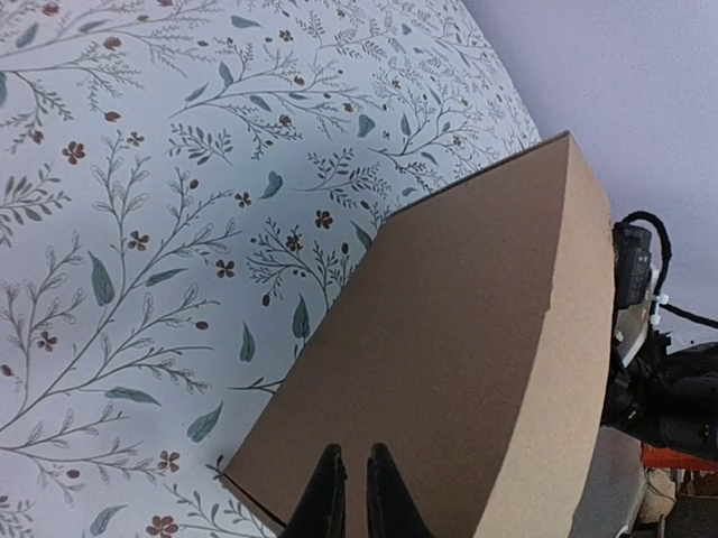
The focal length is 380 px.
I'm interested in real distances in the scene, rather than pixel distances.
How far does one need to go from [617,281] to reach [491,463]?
0.560ft

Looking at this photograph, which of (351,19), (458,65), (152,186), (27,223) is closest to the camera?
(27,223)

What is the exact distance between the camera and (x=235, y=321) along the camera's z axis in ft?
0.806

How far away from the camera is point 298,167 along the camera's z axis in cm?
30.6

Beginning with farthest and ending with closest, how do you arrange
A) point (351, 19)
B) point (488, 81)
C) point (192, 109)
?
1. point (488, 81)
2. point (351, 19)
3. point (192, 109)

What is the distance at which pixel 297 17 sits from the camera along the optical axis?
35.1cm

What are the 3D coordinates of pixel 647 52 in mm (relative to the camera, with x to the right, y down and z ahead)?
(521, -377, 470)

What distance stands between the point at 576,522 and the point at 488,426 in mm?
568

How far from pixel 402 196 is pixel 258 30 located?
219 millimetres

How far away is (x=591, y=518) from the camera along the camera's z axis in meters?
0.473

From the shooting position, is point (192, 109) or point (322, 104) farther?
point (322, 104)

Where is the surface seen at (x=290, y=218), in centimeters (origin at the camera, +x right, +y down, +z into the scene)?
(-5.0, -3.5, 29.0)

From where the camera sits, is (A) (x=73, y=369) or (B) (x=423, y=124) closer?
(A) (x=73, y=369)

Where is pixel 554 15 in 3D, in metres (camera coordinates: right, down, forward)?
(0.391, -0.488, 0.572)

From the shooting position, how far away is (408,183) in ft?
1.242

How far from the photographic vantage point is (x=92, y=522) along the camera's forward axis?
0.154 meters

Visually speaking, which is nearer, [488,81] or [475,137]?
[475,137]

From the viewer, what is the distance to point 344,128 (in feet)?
1.138

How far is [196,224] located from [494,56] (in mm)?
651

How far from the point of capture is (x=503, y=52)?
2.235ft

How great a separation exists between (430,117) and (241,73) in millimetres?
234

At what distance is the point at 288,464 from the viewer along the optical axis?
17.3cm

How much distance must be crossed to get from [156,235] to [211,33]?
19.9cm
